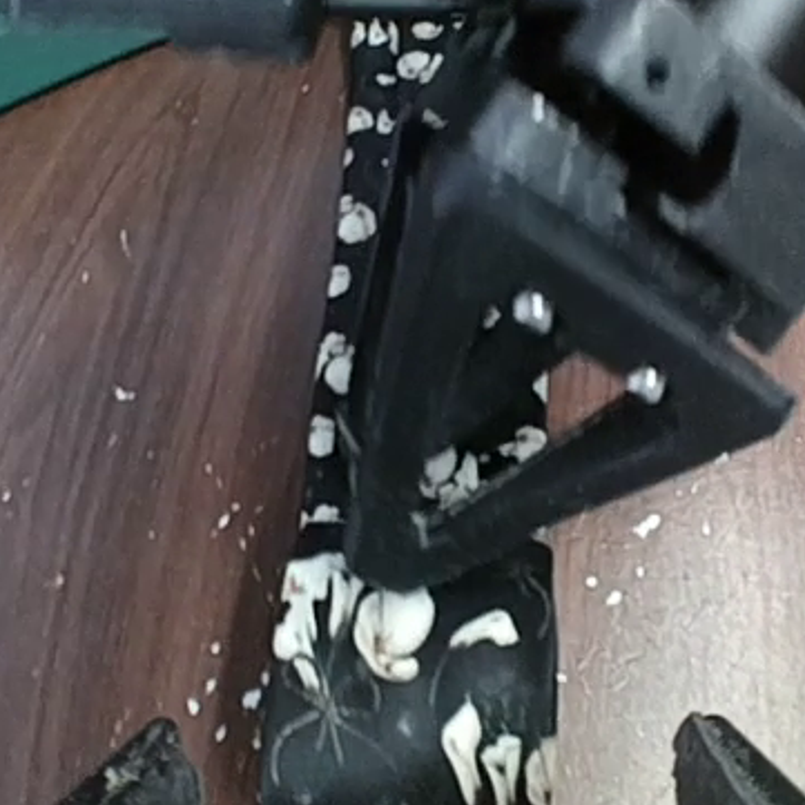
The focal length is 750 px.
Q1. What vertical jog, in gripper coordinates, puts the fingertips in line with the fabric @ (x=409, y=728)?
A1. It's 1in down in the gripper's frame.

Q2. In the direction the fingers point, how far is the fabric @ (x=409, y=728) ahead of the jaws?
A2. Close to 1in.

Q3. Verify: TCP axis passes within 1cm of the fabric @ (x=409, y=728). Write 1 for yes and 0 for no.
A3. 0

